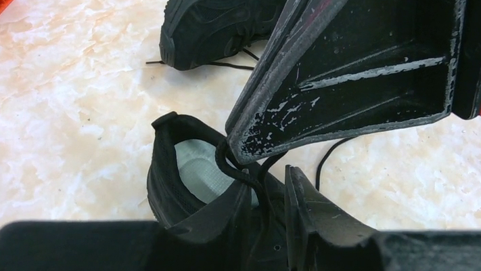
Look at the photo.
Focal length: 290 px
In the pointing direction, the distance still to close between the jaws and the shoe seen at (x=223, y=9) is 23 cm.
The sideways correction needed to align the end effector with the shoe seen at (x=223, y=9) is 5 cm left.
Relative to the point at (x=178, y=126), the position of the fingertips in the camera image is lower.
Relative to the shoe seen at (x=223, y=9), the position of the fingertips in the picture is lower.
